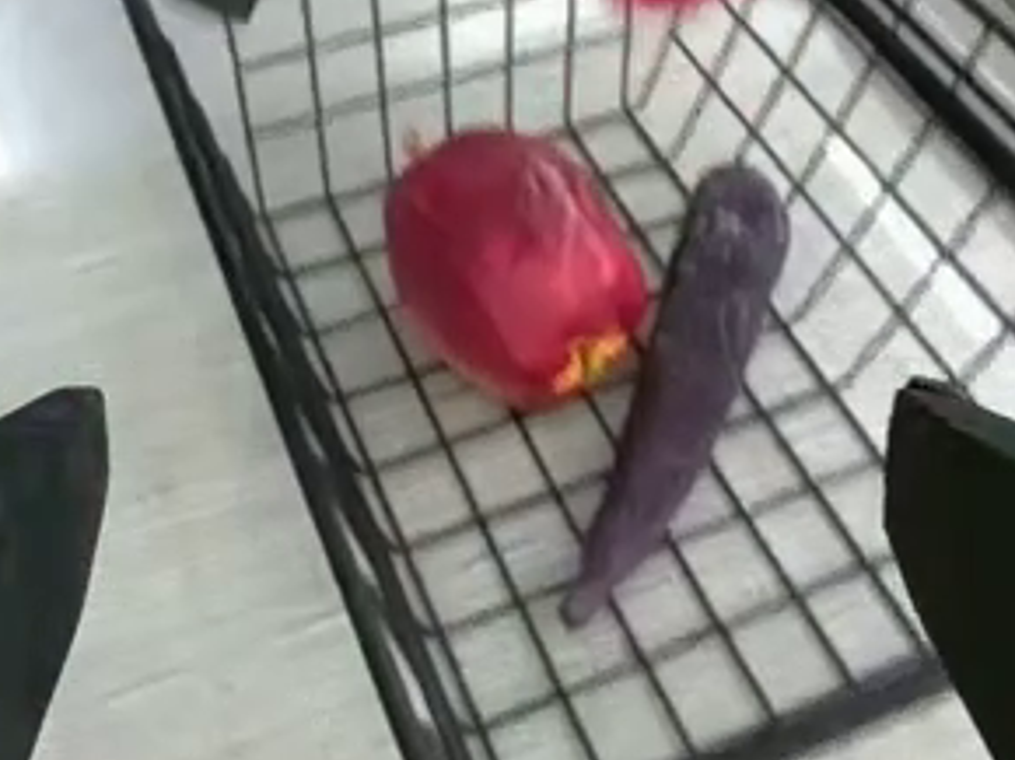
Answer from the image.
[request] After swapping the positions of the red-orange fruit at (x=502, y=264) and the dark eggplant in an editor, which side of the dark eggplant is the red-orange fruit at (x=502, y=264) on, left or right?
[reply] right
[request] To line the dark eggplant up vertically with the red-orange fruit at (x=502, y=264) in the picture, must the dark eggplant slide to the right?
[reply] no
